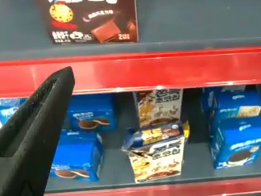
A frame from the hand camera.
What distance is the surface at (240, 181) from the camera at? 588 mm
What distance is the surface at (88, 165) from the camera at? 554 mm
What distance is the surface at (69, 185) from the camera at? 608 mm
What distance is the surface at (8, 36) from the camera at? 288 mm
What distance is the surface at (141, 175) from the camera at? 562 mm
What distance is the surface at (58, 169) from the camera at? 582 mm
